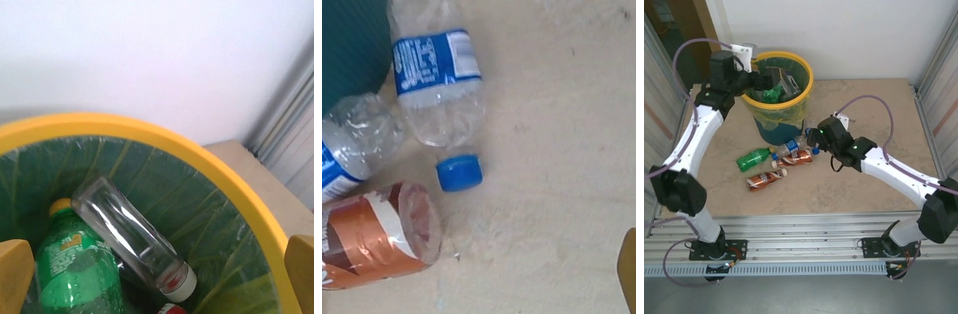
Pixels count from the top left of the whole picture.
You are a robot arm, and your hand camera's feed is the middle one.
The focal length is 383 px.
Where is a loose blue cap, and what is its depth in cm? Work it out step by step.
Location: (459, 170)
Endpoints: (439, 178), (481, 168)
Apparent span = √((481 - 439)² + (178 - 168)²) = 43 px
True span ≈ 3.0 cm
Distance = focal length × true span / apparent span = 383 × 3.0 / 43 = 26.7 cm
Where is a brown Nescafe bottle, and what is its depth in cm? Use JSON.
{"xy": [346, 242], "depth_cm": 23.3}
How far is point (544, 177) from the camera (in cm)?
26.9
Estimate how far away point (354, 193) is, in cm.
31.0
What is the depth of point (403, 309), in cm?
26.9
